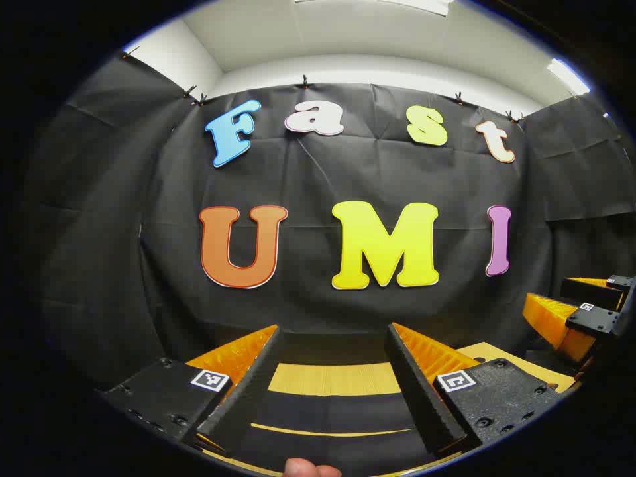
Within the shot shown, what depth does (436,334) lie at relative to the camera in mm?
530

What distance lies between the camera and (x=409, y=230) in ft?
1.783

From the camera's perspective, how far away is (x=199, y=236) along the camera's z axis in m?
0.573

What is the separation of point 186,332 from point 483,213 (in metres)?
1.101

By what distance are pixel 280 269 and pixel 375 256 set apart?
0.257 metres

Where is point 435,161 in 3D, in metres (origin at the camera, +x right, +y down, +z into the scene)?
(0.361, -0.278, 0.551)

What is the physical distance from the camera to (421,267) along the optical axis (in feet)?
1.762

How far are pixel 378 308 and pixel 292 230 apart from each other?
1.105ft

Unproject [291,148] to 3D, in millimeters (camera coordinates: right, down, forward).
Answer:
(-84, -298, 570)

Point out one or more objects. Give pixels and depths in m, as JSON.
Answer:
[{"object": "pale wooden tabletop", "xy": [329, 379], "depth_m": 0.477}]

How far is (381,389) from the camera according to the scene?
1.328 ft

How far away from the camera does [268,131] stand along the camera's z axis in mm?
578

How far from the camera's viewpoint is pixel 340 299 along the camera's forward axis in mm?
543

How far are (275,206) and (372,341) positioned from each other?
20.42 inches

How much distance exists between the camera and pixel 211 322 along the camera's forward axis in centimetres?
55.4
